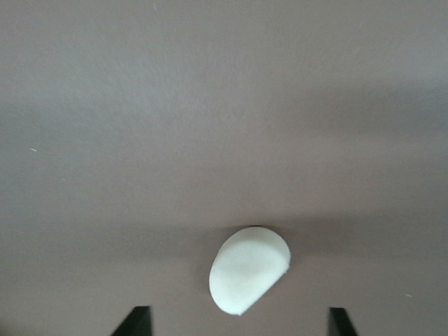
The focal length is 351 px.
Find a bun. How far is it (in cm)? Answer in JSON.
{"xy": [247, 270], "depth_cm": 24.5}
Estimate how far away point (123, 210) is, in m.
0.270
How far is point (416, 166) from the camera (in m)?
0.250
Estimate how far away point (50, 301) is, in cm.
29.5
